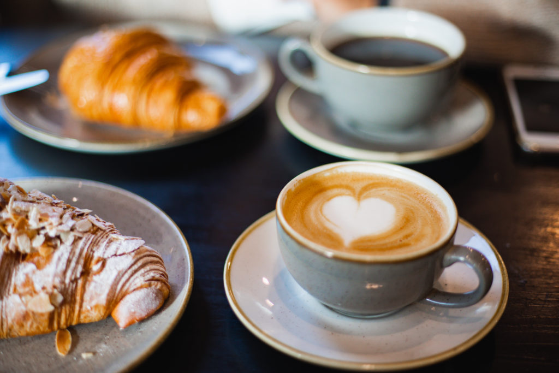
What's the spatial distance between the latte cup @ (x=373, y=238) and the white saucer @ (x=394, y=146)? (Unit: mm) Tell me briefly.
Close to 158 mm.

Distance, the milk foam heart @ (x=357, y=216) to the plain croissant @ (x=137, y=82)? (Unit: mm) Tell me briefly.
Estimated: 264 mm.

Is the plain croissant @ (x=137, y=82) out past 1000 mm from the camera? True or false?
false

